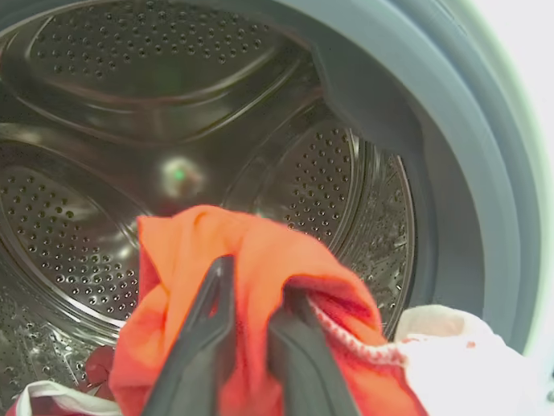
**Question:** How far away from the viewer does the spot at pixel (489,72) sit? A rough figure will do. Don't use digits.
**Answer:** fourteen centimetres

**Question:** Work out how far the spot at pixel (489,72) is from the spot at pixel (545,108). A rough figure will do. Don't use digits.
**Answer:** three centimetres

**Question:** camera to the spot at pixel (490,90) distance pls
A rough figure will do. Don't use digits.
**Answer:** fourteen centimetres

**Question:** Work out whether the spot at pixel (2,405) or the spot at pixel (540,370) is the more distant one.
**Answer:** the spot at pixel (2,405)

